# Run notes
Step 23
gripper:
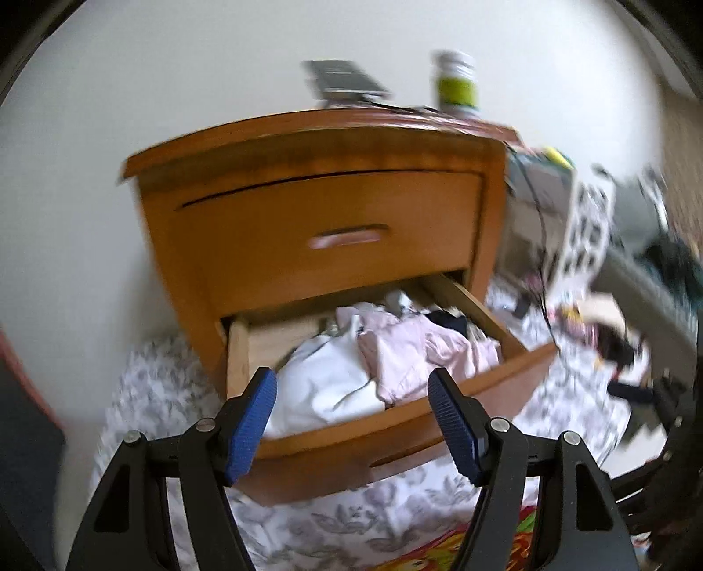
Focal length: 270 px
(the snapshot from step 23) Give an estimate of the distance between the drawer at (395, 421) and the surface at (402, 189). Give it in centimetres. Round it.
~24 centimetres
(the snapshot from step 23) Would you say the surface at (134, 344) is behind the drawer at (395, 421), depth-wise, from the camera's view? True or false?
true
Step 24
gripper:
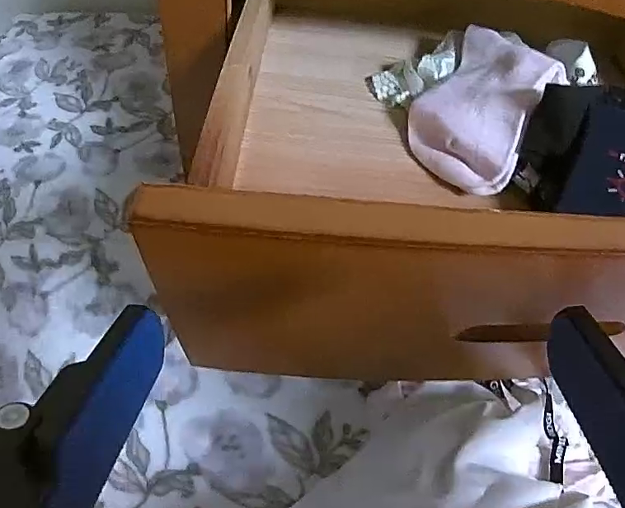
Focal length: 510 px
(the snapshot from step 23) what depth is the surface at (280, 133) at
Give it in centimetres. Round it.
~19 centimetres
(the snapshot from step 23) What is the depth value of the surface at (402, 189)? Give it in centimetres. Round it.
~28 centimetres
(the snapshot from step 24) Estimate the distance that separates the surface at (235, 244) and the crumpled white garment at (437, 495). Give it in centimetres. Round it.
~20 centimetres
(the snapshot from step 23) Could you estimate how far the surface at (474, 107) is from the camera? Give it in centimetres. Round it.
~25 centimetres
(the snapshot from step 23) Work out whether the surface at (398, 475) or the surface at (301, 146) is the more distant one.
the surface at (398, 475)
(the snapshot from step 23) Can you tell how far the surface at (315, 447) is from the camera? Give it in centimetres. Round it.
~18 centimetres
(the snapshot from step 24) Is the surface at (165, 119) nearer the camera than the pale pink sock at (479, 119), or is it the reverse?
the pale pink sock at (479, 119)
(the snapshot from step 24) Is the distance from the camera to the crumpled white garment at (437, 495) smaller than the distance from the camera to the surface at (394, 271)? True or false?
false
